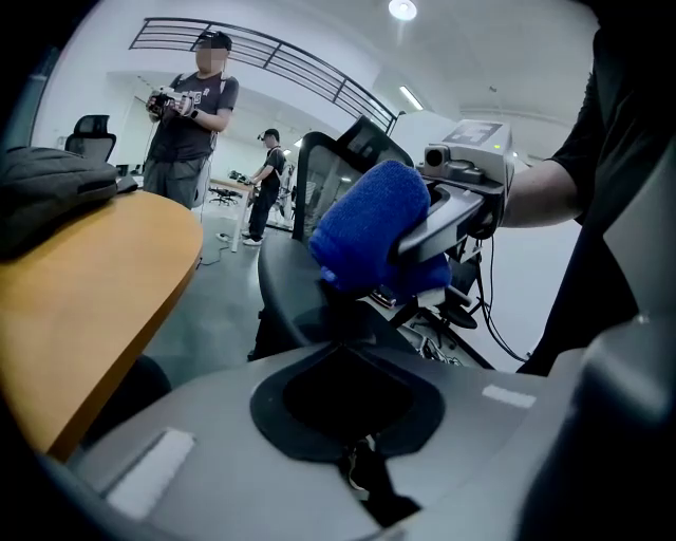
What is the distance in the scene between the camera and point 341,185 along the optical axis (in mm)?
507

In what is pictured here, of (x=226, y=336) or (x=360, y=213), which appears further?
(x=226, y=336)

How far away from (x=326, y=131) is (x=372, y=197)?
3.922 metres

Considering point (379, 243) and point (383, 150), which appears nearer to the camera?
point (379, 243)

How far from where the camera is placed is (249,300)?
46.86 inches

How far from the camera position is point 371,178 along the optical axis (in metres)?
0.092

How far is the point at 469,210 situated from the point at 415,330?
191.9cm

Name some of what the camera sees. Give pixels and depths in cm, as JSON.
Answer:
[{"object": "blue cloth", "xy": [371, 234], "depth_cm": 8.9}]

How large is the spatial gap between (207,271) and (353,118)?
3.779 metres

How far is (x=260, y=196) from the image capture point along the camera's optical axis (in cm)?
191.1

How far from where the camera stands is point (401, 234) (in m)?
0.100

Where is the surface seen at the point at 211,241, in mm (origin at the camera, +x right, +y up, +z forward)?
(-1669, 321, 1708)

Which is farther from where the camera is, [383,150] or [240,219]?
[240,219]

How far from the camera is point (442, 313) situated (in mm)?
1470

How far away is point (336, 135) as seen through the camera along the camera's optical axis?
111.95 inches

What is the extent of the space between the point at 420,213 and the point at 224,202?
4851 millimetres

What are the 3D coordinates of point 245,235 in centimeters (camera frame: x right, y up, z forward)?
(-145.8, 47.7, 219.0)

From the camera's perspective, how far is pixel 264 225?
84.24 inches
